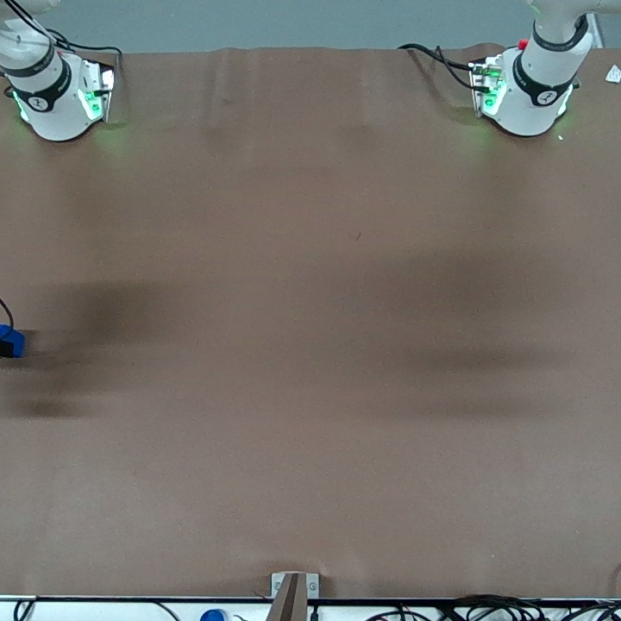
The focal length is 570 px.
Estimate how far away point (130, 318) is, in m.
1.144
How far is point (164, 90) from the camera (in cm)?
134.3
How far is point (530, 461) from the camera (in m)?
1.024
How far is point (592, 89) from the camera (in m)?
1.325
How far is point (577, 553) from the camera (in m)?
0.974
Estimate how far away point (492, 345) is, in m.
1.108
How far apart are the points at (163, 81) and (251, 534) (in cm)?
102.6
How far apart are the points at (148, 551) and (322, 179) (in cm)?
81.1
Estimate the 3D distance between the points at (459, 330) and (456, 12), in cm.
194.7
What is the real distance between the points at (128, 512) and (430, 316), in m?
0.678
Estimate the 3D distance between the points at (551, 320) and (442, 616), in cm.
58.6
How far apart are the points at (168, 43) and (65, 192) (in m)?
1.474
